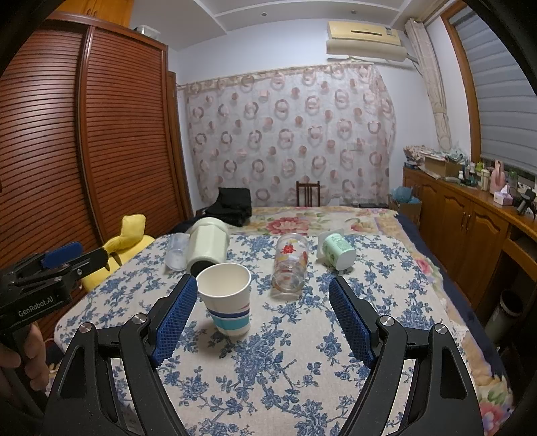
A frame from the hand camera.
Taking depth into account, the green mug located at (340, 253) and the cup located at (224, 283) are 20.2 cm apart.
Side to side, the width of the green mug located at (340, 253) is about 4.8 cm.
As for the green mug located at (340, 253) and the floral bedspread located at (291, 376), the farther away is the green mug.
